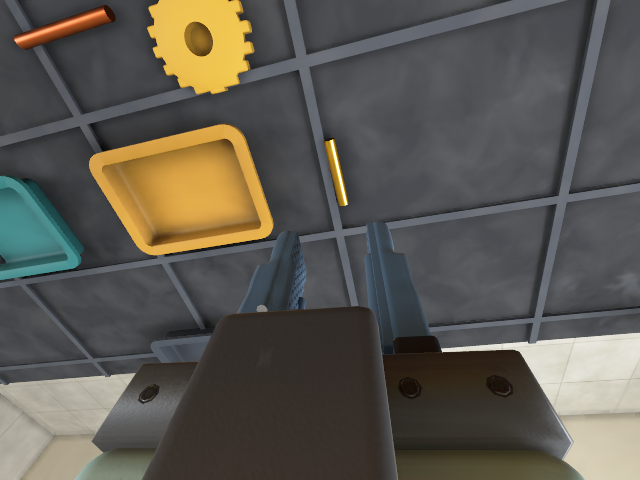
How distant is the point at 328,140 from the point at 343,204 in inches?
2.31

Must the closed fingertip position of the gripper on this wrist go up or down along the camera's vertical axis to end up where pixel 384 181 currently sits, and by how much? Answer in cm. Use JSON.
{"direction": "up", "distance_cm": 5.8}

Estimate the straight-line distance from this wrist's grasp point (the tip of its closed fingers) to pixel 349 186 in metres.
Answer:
0.129

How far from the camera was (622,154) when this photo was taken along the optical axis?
24.1 centimetres

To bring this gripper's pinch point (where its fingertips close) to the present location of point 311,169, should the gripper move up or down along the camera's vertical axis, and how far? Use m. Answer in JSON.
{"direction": "up", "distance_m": 0.069}

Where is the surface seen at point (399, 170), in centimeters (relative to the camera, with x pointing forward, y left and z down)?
(26.2, -7.1, -6.2)

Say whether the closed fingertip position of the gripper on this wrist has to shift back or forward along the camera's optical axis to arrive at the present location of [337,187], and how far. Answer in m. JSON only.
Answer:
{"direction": "forward", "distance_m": 0.106}

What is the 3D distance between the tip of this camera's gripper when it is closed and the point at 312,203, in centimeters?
13.4

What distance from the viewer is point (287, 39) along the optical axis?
21.8cm

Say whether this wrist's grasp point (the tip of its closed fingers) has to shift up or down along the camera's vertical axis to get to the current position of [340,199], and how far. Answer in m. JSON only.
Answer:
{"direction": "up", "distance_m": 0.042}

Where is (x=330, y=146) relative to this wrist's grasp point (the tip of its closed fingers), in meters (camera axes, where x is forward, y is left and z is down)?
(0.088, -0.001, -0.083)

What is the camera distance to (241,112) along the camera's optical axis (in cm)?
24.6

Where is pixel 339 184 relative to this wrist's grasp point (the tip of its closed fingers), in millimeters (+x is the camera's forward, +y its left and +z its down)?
(104, -9, -54)

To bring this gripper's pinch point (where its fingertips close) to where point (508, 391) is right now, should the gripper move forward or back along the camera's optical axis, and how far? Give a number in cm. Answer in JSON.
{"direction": "back", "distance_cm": 9.9}

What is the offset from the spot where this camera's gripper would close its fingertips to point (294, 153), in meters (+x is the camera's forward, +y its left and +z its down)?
(0.103, 0.031, -0.081)

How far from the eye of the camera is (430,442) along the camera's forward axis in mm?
53

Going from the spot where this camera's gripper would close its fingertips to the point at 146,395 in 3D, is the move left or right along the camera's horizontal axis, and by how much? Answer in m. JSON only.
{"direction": "left", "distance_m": 0.049}

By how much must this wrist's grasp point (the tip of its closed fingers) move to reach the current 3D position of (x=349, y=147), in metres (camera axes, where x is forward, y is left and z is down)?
(0.097, -0.018, -0.085)
